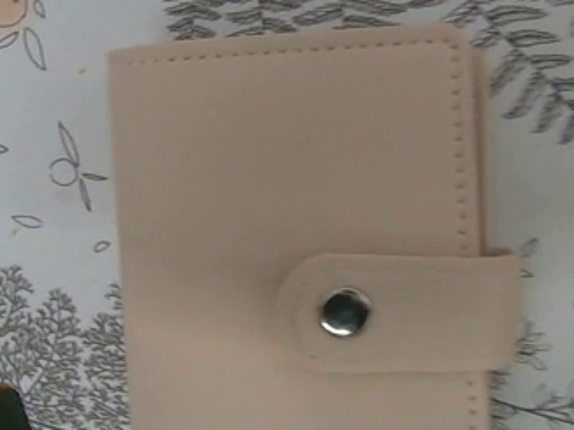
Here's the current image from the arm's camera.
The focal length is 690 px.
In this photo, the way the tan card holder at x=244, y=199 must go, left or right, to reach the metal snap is right.
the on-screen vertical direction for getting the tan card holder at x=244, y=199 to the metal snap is down
